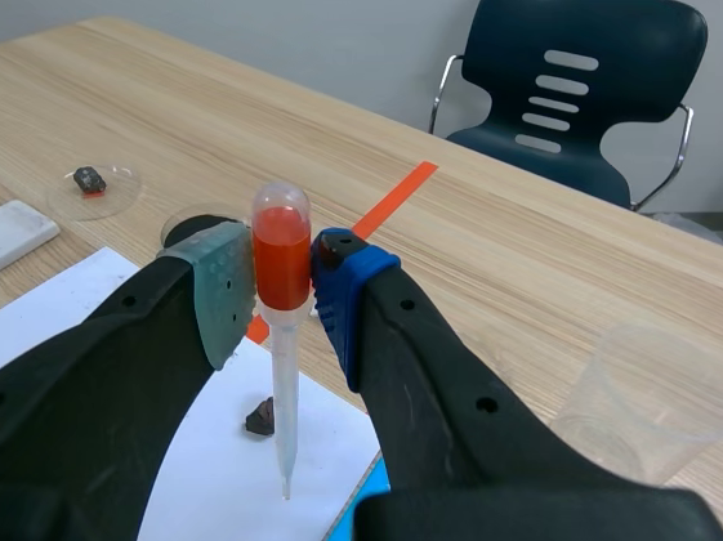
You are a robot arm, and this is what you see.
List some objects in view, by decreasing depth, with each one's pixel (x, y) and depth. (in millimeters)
clear petri dish: [202, 209], 507 mm
clear petri dish: [66, 200], 503 mm
orange tape strip: [258, 330], 403 mm
dark rock: [260, 421], 326 mm

